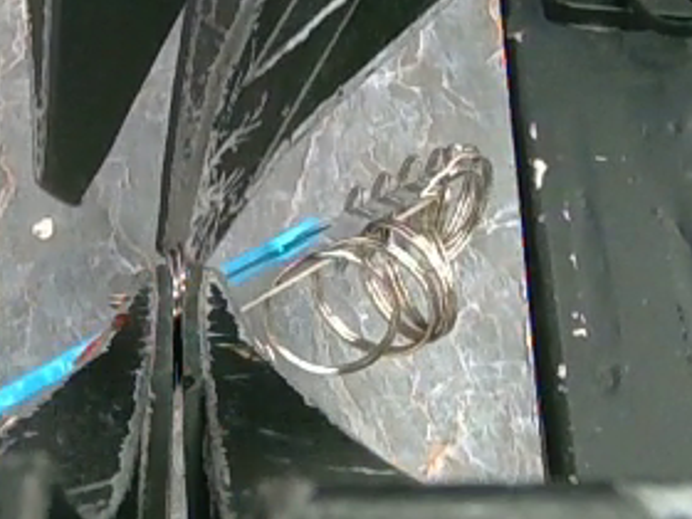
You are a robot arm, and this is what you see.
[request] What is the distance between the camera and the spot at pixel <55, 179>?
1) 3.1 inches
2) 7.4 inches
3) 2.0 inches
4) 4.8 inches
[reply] 2
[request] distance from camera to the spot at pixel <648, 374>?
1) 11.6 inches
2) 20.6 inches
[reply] 1
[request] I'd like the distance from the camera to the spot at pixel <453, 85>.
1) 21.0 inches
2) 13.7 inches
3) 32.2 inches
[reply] 2
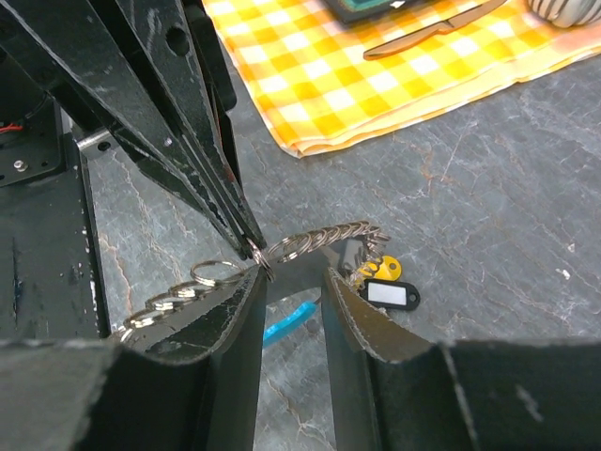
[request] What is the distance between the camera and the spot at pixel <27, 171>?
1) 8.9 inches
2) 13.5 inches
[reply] 2
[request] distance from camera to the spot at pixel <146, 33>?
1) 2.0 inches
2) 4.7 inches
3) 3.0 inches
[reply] 2
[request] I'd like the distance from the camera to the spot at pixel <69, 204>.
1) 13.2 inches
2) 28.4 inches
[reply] 1
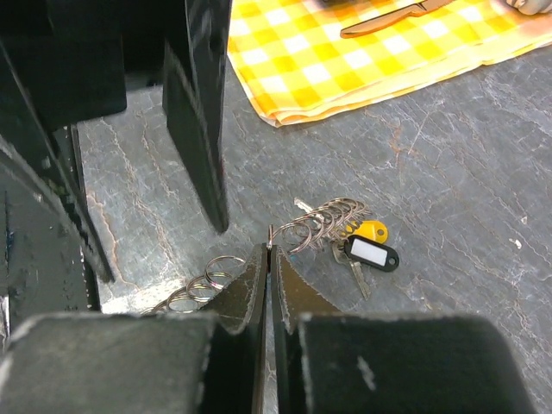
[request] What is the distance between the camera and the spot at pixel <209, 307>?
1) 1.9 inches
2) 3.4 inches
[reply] 2
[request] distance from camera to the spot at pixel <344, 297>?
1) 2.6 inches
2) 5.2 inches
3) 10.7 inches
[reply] 3
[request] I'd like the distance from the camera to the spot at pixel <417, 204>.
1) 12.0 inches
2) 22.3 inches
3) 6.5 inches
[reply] 1
